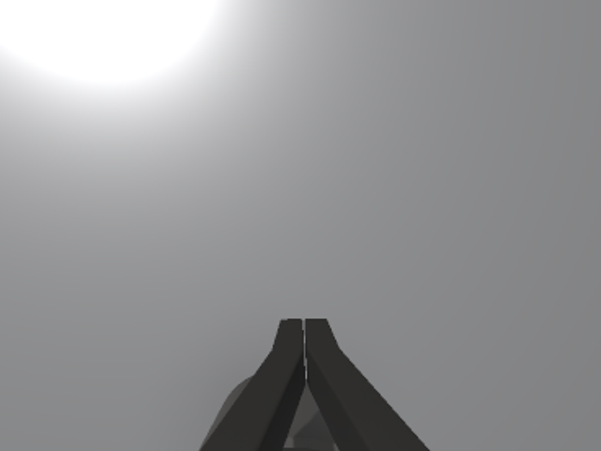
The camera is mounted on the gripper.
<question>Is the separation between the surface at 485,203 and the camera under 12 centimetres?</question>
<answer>No</answer>
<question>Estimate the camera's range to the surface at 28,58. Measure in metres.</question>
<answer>The camera is 0.247 metres from the surface at 28,58.</answer>
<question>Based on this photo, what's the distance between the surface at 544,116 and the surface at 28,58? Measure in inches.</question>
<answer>I'd say 10.9 inches.</answer>
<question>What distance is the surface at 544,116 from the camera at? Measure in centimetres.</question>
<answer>It's about 27.3 centimetres away.</answer>
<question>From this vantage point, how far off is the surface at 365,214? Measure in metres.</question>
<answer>It's about 0.265 metres away.</answer>
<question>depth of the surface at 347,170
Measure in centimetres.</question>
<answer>Roughly 26.4 centimetres from the viewpoint.</answer>
